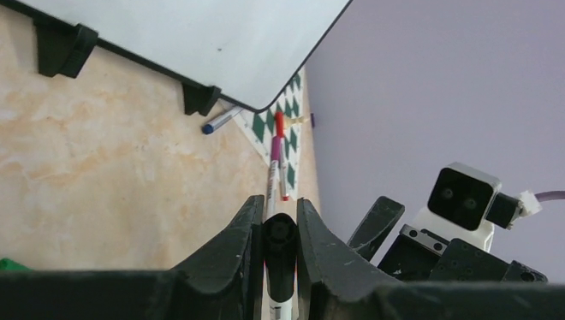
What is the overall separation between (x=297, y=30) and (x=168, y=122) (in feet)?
0.564

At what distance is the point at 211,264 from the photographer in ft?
0.268

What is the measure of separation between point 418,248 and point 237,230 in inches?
8.60

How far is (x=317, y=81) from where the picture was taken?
0.888m

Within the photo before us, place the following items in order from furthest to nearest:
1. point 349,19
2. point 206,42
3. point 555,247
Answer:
point 349,19 → point 555,247 → point 206,42

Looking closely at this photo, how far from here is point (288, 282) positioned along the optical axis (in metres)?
0.120

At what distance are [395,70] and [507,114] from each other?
0.243 m

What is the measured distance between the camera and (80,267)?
0.224 m

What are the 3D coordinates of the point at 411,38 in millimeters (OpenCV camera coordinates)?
(285, -270, 819)

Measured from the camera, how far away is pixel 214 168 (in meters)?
0.397

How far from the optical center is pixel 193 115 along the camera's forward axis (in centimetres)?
36.8

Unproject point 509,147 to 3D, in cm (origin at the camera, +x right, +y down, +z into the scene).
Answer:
(46.4, -2.5, 75.5)

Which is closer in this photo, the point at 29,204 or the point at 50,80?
the point at 29,204

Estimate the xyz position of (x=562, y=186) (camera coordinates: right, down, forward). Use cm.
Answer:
(54.9, 5.3, 72.5)

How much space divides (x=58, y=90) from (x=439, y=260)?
277 millimetres

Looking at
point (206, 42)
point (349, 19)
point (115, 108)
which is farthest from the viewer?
point (349, 19)

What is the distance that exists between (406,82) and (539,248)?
43.2 centimetres

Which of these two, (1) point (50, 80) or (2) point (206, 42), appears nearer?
(1) point (50, 80)

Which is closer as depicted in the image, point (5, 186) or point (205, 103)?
point (5, 186)

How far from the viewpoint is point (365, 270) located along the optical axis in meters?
0.079

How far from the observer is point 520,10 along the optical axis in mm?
750

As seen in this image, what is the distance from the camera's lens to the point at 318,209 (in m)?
0.804

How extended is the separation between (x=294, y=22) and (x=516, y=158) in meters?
0.608
